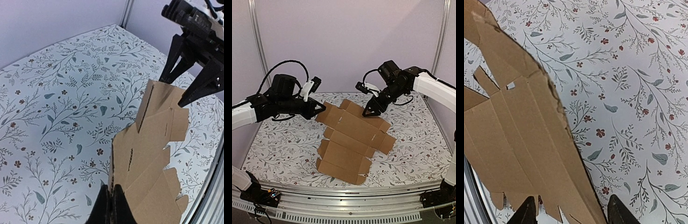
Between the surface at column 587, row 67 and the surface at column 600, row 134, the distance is 0.136 metres.
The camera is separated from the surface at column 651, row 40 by 0.340 metres.
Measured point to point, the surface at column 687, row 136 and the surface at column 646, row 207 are 0.152 metres apart.
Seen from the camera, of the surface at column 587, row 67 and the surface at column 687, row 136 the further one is the surface at column 587, row 67.
